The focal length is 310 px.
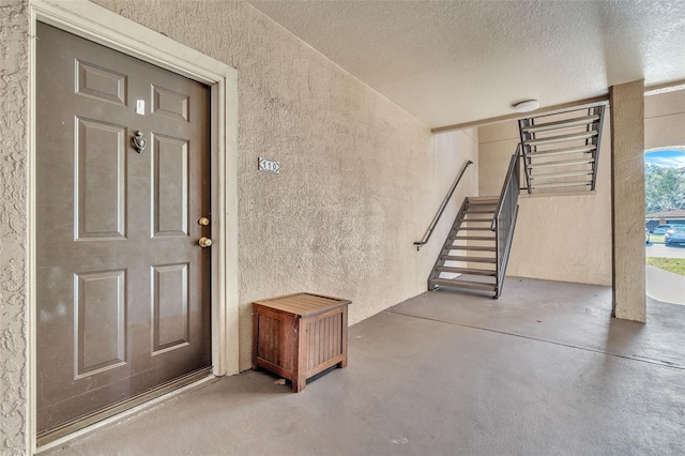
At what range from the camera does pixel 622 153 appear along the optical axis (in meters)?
3.40

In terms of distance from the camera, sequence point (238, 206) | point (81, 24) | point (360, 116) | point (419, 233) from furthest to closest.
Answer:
point (419, 233)
point (360, 116)
point (238, 206)
point (81, 24)

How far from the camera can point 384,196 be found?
3721 mm

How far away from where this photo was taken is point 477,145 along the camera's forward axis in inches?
263

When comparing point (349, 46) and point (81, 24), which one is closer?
point (81, 24)

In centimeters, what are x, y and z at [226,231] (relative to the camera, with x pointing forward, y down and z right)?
(202, 2, -76)

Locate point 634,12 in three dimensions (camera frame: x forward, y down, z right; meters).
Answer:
(2.19, -1.52, 2.06)

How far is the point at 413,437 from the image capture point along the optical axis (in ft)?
4.87

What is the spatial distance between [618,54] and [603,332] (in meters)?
2.54

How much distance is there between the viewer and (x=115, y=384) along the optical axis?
5.46 ft

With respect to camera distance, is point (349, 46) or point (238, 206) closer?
point (238, 206)

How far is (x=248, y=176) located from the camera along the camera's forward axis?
2.15 metres

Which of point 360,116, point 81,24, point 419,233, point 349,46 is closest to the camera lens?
point 81,24

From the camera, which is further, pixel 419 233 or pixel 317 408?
pixel 419 233

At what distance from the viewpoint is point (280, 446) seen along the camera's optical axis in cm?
142

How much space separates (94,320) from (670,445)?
2.84m

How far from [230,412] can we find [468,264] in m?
5.66

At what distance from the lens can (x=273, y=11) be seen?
87.3 inches

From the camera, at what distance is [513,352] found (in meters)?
2.48

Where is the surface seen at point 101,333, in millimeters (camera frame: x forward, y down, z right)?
(1613, 550, -1259)

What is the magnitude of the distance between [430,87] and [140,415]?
3.67 metres

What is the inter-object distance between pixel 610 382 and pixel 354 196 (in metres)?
2.41

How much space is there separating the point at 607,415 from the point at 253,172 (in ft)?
8.30
